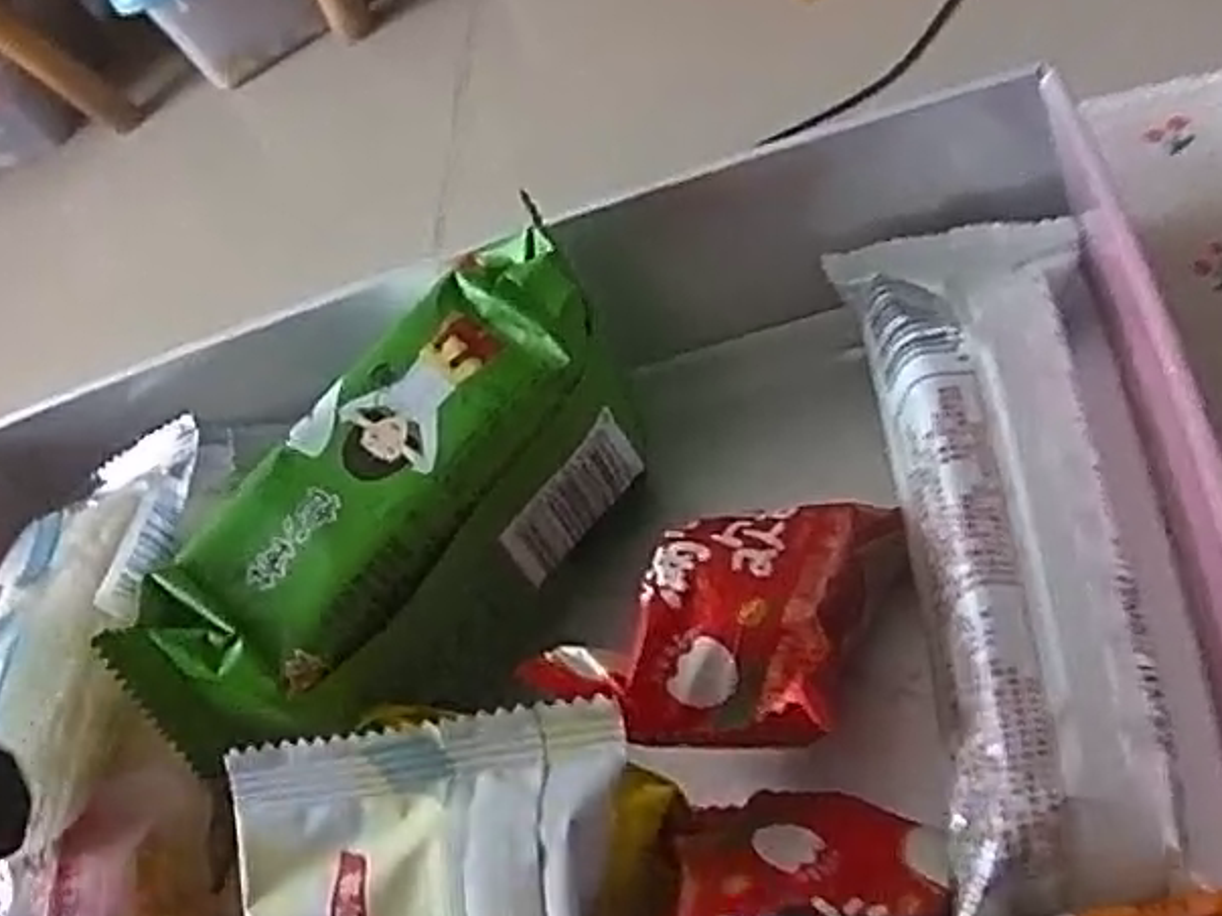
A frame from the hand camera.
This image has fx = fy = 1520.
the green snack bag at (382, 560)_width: 2.1 in
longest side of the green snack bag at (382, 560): 4.1 in
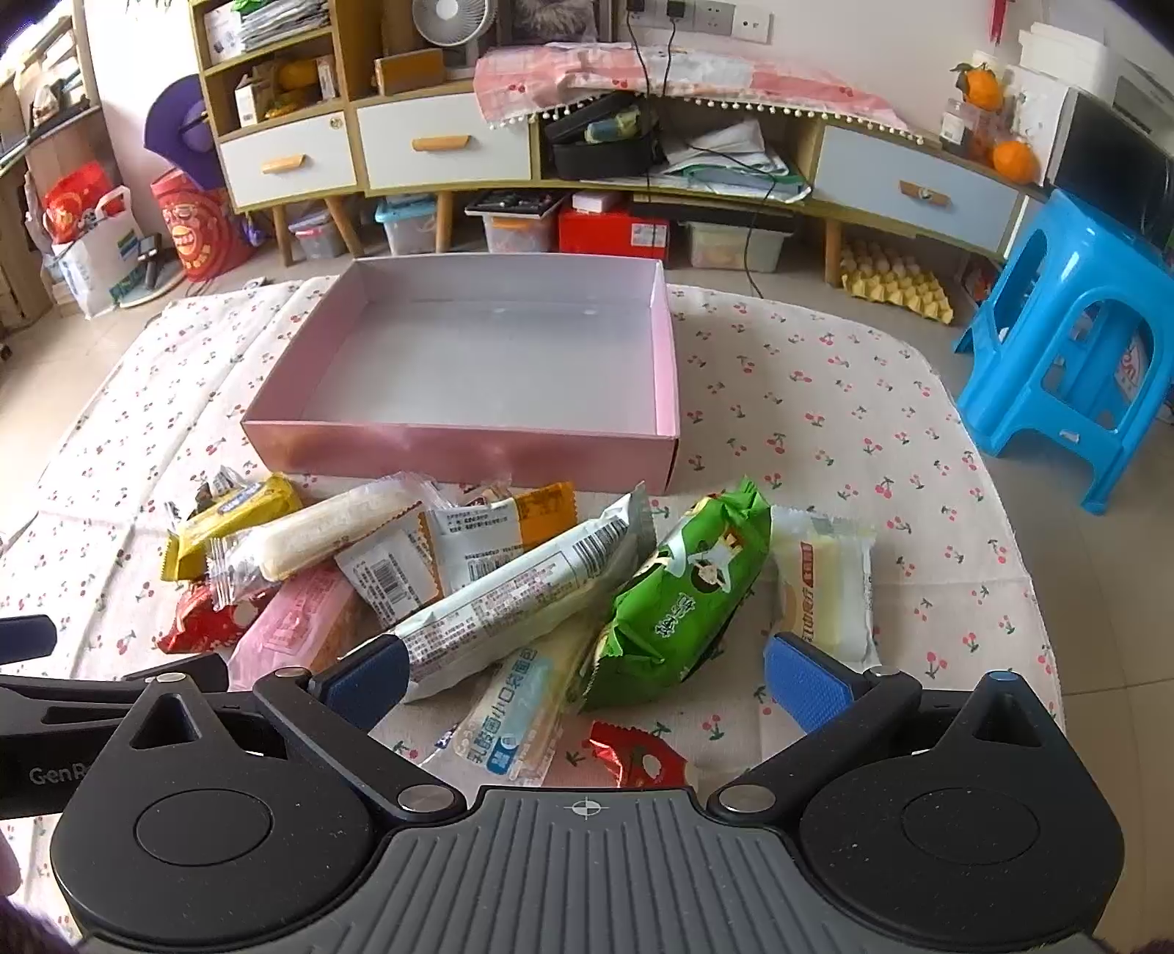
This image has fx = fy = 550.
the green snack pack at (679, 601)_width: 1.6 in
